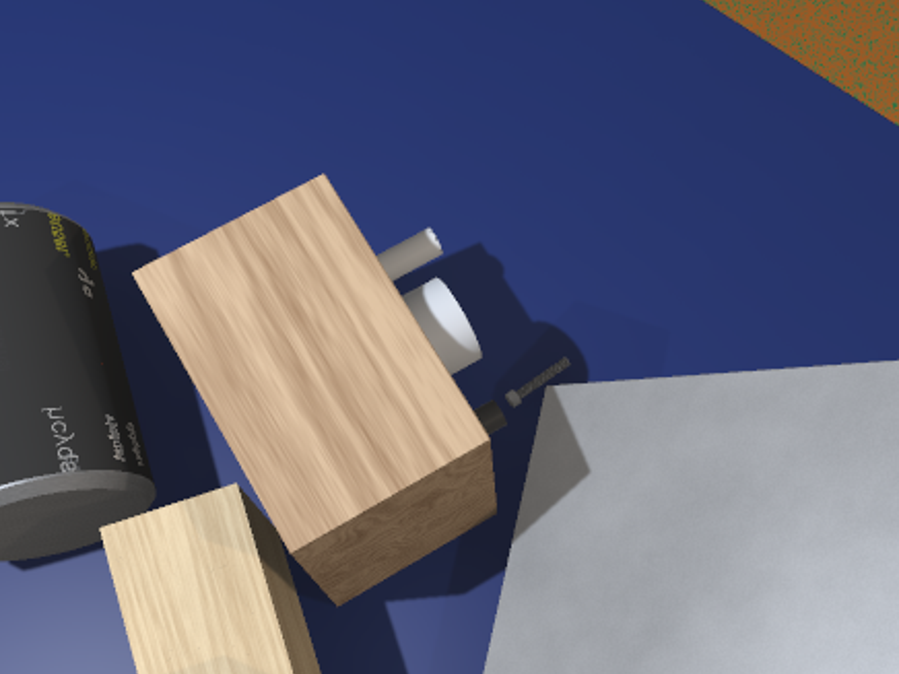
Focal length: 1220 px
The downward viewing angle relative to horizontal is 68 degrees.
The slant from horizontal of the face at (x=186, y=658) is 0 degrees.
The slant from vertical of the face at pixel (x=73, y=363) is 43 degrees.
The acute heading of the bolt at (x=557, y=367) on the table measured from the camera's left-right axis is 35 degrees.
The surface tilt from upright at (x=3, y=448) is 86 degrees.
